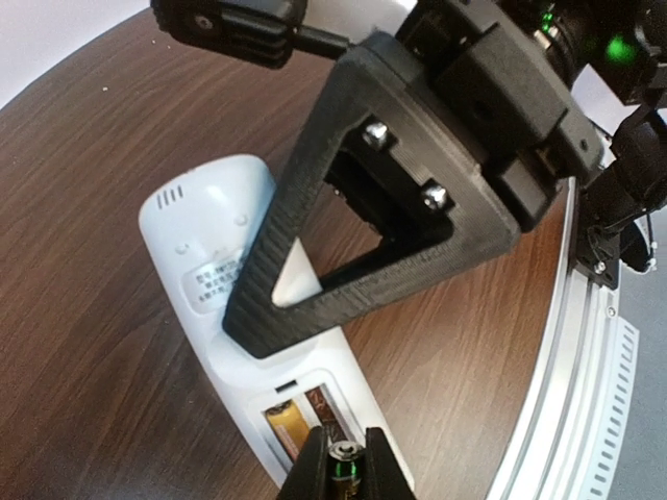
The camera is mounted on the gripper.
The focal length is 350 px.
The point at (366, 366) appears at a camera distance of 233mm.
The point at (465, 83) appears at a camera distance of 70mm.
The seated golden battery @ (283, 427) appears at a camera distance of 99mm.
The point at (139, 56) appears at a camera distance of 357mm.
The point at (92, 452) appears at a camera distance of 174mm.
